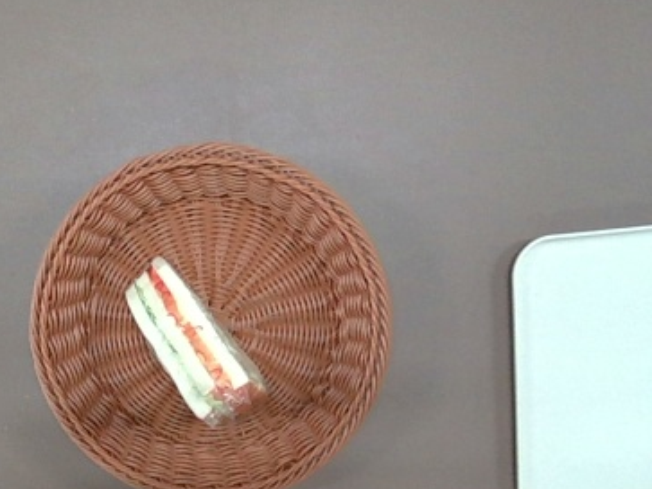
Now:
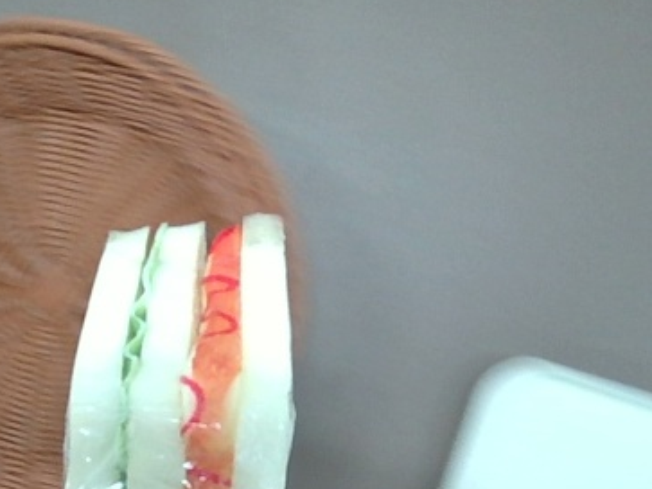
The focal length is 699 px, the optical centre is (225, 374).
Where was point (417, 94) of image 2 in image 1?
[389, 97]
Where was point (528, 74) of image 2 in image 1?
[456, 53]
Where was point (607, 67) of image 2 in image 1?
[505, 27]
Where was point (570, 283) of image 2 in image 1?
[536, 176]
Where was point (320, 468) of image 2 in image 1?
[423, 365]
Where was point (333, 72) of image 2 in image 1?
[328, 106]
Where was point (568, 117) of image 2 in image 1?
[492, 70]
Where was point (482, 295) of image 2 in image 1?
[483, 209]
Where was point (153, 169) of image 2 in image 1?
[240, 220]
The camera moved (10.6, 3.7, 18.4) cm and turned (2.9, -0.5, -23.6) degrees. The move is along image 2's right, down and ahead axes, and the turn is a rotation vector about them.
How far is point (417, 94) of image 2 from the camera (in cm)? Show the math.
In image 1: (389, 97)
Lens distortion: small
Corrected for the turn = (389, 97) rotated by (-2.9, 0.5, 23.6) degrees = (482, 224)
Parallax in y = 224 − 94 = 130 px
Pixels from centre = 224 − 374 = -150 px
Depth = (focal length × move down − pixels from centre × move ahead) / parallax = (699 × 3.7 − (-150) × 18.4) / 130 = (2586.3 − (-2760)) / 130 = 5346.3 / 130 = 41.1 cm
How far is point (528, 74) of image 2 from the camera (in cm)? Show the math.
In image 1: (456, 53)
Lens distortion: small
Corrected for the turn = (456, 53) rotated by (-2.9, 0.5, 23.6) degrees = (559, 211)
Parallax in y = 211 − 74 = 137 px
Pixels from centre = 211 − 374 = -163 px
Depth = (focal length × move down − pixels from centre × move ahead) / parallax = (699 × 3.7 − (-163) × 18.4) / 137 = (2586.3 − (-2999.2)) / 137 = 5585.5 / 137 = 40.8 cm
